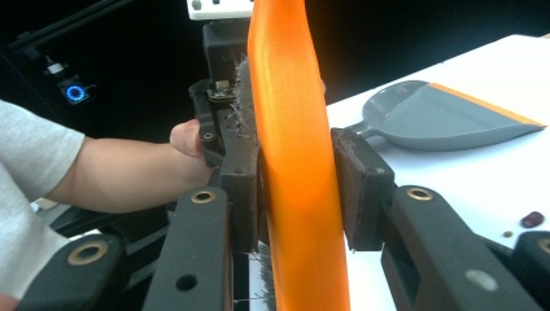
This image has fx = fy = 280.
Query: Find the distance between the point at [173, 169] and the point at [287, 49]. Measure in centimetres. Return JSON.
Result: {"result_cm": 30}
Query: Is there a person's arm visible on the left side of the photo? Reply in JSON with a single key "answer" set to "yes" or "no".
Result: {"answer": "yes"}
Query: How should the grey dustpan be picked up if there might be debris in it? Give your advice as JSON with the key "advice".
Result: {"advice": "Grip it by its handle and keep the pan level so that nothing spills out."}
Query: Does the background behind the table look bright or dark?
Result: The background behind the table is very dark, almost black.
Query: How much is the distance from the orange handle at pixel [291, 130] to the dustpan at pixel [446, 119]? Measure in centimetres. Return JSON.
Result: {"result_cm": 35}
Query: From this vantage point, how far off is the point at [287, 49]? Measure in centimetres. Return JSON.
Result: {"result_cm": 8}
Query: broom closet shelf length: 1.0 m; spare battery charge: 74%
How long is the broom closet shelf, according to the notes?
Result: The broom closet shelf is 1.0 m long.
